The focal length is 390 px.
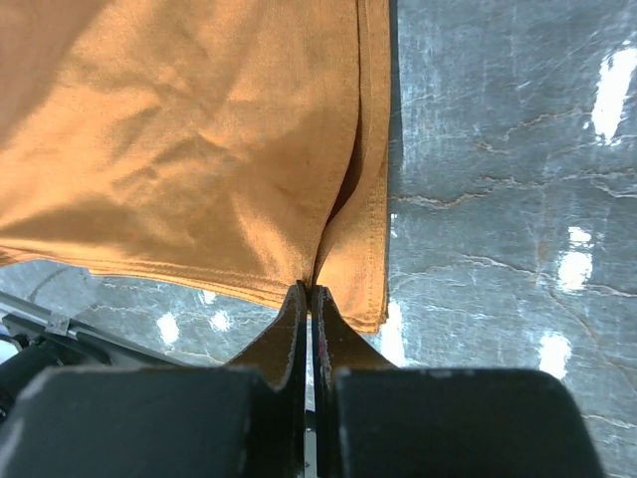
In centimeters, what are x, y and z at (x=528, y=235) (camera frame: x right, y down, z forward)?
(8.2, -0.2, 14.9)

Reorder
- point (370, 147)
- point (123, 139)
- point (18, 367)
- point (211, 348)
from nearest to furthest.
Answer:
point (370, 147) → point (123, 139) → point (211, 348) → point (18, 367)

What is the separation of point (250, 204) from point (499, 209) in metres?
0.115

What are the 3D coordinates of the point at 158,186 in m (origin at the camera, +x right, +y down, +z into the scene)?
(-0.089, -0.030, 0.219)

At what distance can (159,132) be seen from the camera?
0.665ft

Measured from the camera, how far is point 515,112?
0.132 meters

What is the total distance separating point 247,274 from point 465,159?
12.7 cm

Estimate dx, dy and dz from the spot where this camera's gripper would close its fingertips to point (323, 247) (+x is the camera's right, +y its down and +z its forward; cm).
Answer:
(0.5, -1.7, 3.6)

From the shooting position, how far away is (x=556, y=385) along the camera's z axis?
3.4 centimetres

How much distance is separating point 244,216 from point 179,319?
0.453 feet

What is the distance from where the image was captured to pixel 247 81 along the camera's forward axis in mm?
171

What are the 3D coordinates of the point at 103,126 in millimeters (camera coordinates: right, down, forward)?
(-118, -62, 213)

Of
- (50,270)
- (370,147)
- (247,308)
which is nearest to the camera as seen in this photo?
(370,147)

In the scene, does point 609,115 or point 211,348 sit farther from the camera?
point 211,348

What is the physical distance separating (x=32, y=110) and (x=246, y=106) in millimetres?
142

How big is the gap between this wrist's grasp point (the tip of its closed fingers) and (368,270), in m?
0.051

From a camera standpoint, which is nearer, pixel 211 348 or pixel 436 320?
pixel 436 320

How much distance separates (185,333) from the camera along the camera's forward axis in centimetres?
30.4

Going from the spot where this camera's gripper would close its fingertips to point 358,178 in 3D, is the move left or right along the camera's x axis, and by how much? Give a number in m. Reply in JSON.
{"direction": "right", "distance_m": 0.021}

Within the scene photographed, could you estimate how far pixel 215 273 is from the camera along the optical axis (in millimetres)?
225

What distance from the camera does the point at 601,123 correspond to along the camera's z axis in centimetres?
12.3

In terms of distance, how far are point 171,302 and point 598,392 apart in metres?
0.263

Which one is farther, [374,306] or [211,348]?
[211,348]

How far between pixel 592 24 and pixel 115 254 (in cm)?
25.5

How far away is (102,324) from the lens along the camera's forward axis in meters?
0.371

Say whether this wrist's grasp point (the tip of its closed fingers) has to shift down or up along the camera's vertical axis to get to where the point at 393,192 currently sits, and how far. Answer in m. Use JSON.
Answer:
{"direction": "up", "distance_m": 0.041}

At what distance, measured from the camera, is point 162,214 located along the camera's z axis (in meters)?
0.226
